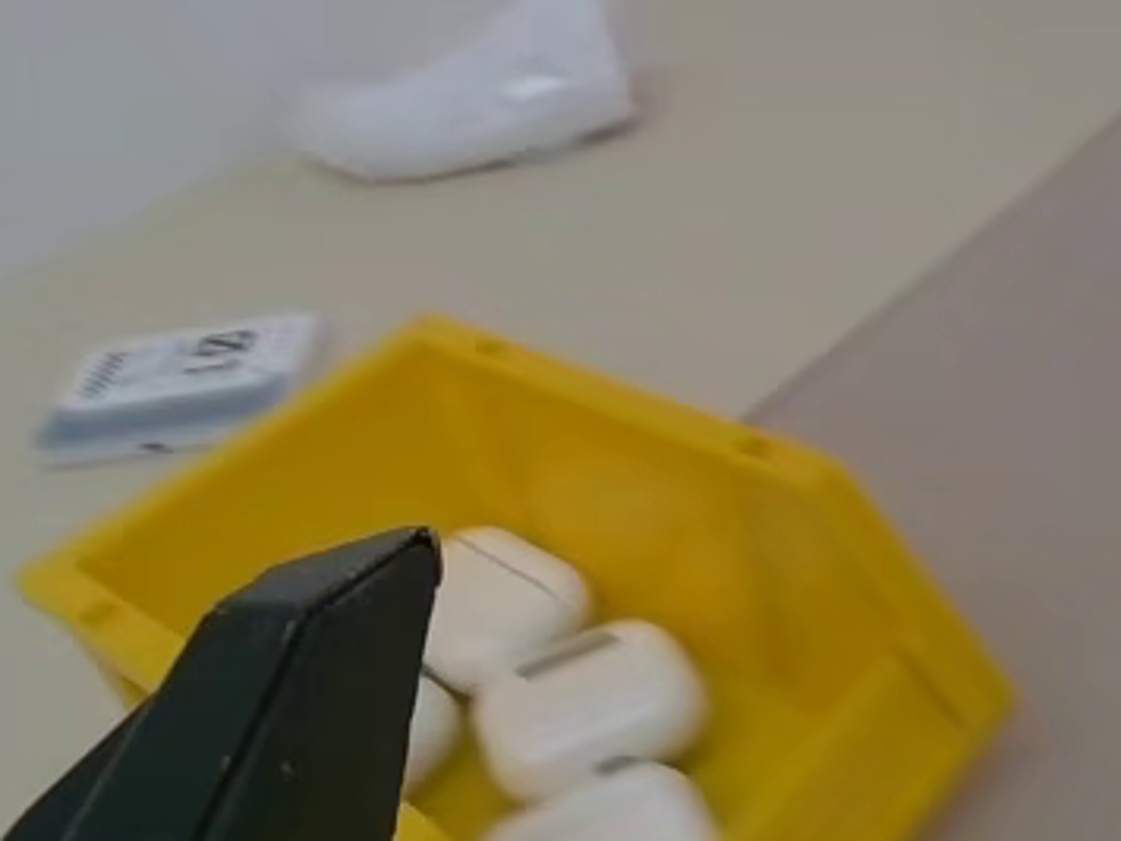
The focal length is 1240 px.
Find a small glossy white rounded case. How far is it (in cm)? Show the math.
Pixel: (612, 694)
Endpoints: (479, 740), (696, 674)
Size in the image = sqrt((696 - 479)^2 + (740 - 674)^2) = 227 px
Actual size ≈ 4.8 cm
Depth = focal length * actual size / size in the image = 1240 * 4.8 / 227 = 26.2 cm
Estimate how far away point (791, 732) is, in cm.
27.1
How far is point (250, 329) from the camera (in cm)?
46.6
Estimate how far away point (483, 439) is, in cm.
30.8
